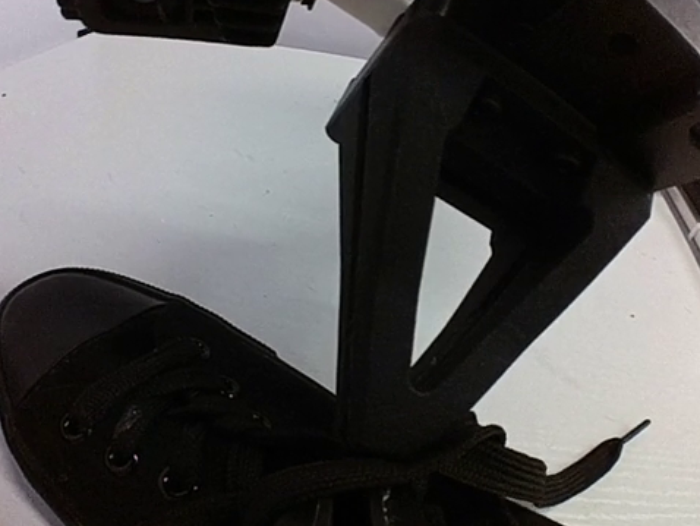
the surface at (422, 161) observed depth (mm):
84
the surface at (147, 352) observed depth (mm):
137
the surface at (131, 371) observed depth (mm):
126
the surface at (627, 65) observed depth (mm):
76
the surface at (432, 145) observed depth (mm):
84
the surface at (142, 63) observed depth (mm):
480
